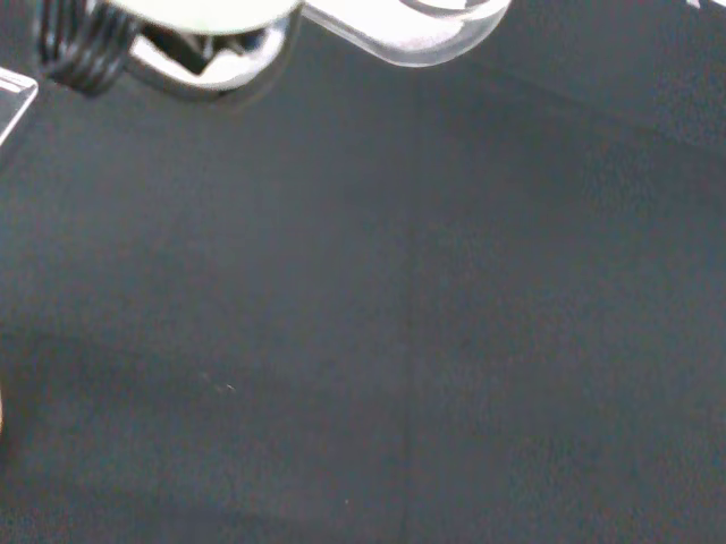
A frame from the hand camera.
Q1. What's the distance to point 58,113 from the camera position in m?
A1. Around 0.414 m.

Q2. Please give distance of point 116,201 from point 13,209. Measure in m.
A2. Around 0.052 m.

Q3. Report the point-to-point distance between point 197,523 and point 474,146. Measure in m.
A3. Around 0.348 m.

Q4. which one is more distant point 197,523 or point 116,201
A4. Point 116,201.

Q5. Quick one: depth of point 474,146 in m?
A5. Around 0.538 m.

